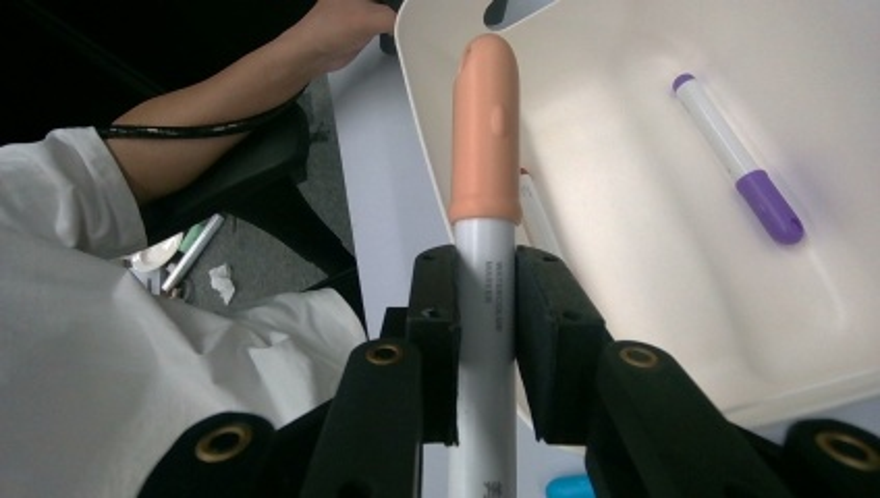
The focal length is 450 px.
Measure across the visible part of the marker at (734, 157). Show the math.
True span ≈ 13.2 cm
Opposite edges: (677, 77), (794, 241)
Apparent span = √((794 - 677)² + (241 - 77)²) = 201 px
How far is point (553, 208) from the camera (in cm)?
32.9
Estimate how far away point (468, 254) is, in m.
0.105
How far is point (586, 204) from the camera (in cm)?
32.0
